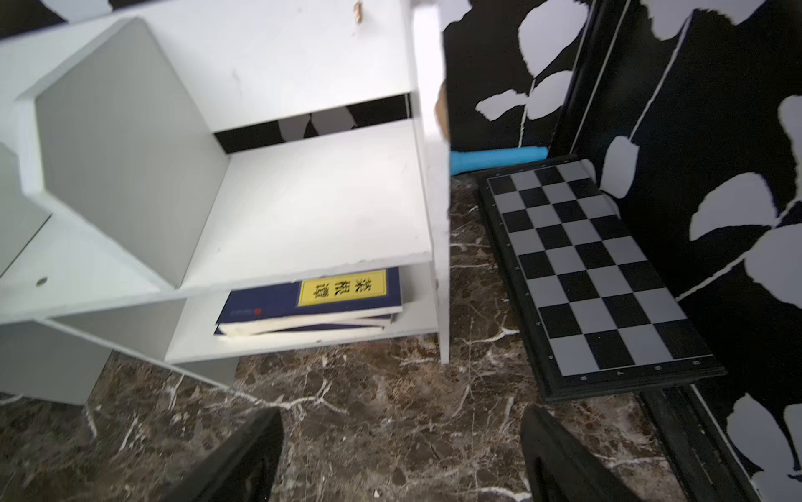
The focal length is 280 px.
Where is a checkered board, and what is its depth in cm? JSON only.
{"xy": [611, 337], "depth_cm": 33.2}
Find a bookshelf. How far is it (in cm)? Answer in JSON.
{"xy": [146, 222], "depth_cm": 18.3}
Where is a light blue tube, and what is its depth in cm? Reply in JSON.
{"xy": [466, 161], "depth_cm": 56.1}
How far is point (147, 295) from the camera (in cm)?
20.6
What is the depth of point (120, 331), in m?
0.278
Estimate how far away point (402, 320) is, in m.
0.300
